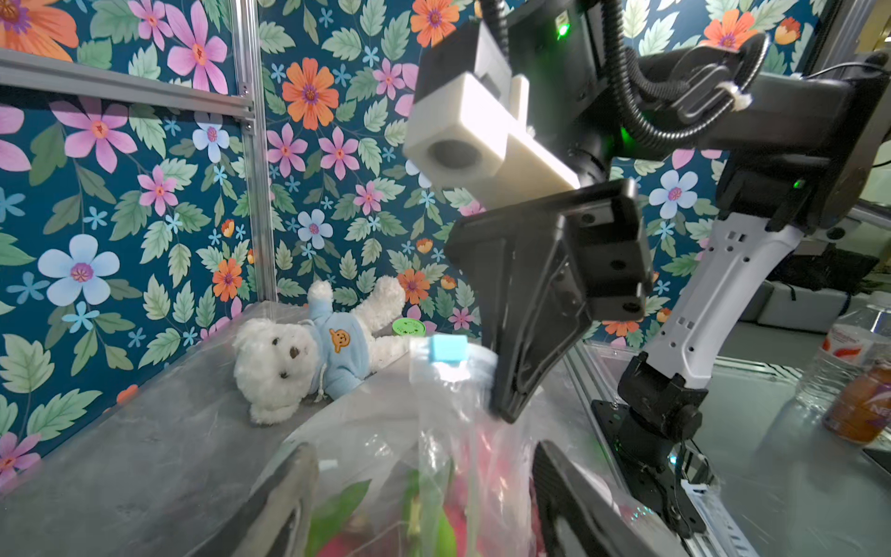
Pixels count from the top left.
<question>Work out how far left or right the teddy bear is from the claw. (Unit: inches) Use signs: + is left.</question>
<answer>+6.5</answer>
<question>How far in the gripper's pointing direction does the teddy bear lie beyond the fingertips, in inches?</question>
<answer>12.2</answer>
